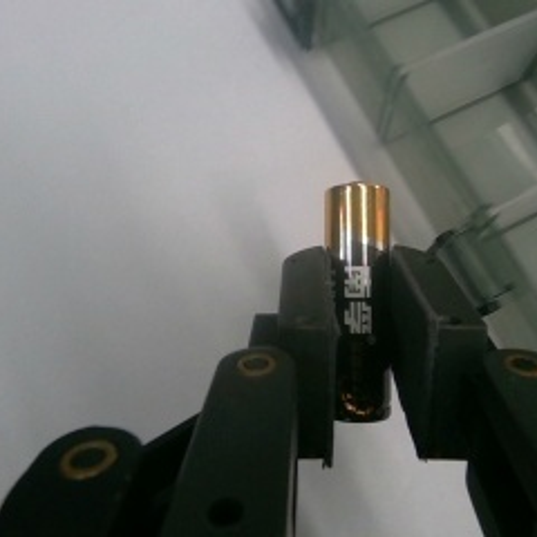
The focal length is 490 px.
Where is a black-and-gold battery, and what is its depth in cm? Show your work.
Position in the image: (356, 200)
Edge pixels: (356, 182), (356, 421)
Apparent span = 421 − 182 = 239 px
Actual span ≈ 4.5 cm
Depth = focal length × actual span / apparent span = 490 × 4.5 / 239 = 9.2 cm
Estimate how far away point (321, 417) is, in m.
0.07
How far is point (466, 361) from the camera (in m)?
0.07
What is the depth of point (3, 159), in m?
0.18
